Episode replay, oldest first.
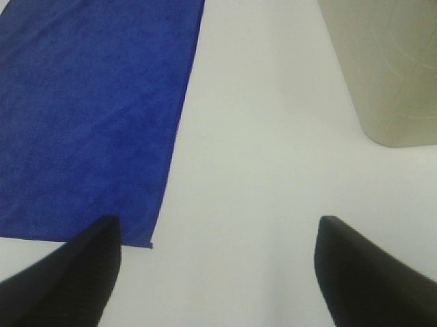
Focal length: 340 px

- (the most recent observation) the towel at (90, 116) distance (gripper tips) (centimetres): 34.9
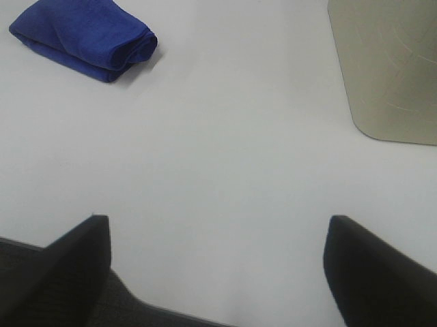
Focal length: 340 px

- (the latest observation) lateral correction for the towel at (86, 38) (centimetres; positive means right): -16.2
